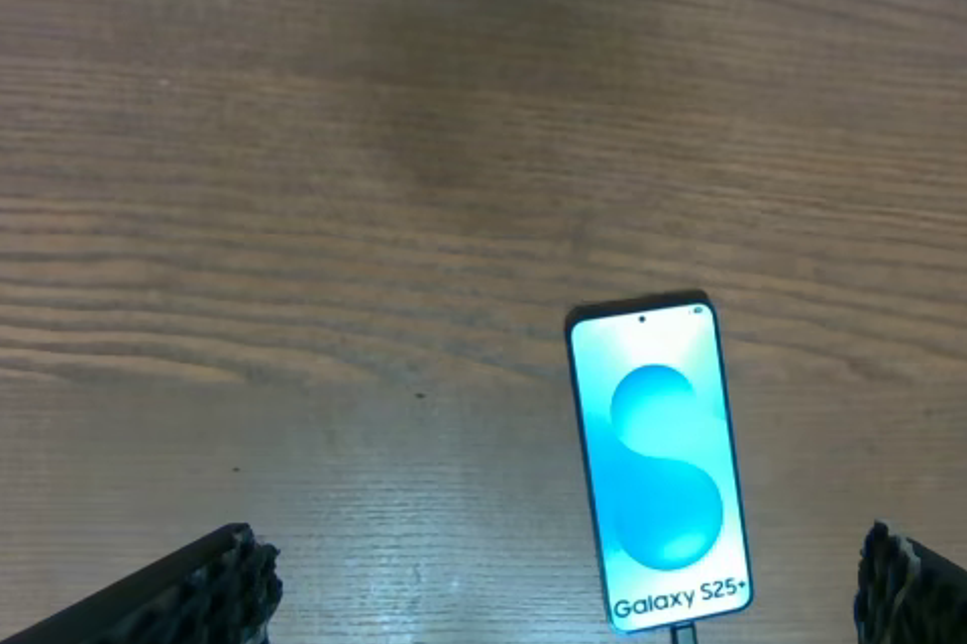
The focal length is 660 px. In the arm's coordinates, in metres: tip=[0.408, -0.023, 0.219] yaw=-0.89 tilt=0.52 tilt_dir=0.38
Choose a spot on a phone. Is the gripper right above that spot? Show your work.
Phone: at (655, 422)
Going straight down, the gripper lands at: (492, 425)
Gap right in the image ≈ 0.078 m
Gap up in the image ≈ 0.001 m
Image right, in the arm's axes = (cos(yaw), sin(yaw)) = (cos(-0.89), sin(-0.89)) = (0.629, -0.777)
Image up, in the arm's axes = (-sin(yaw), cos(yaw)) = (0.777, 0.629)
Move = gap right * image right + gap up * image up = 0.078 * (0.629, -0.777) + 0.001 * (0.777, 0.629) = (0.050, -0.060) m
Target = tip + move = (0.408, -0.023) + (0.050, -0.060) = (0.458, -0.083) m
Distance to move = sqrt(0.050^2 + (-0.060)^2) = 0.078 m
Lined up (within 0.02 m)? 0.078 >= 0.02, so no
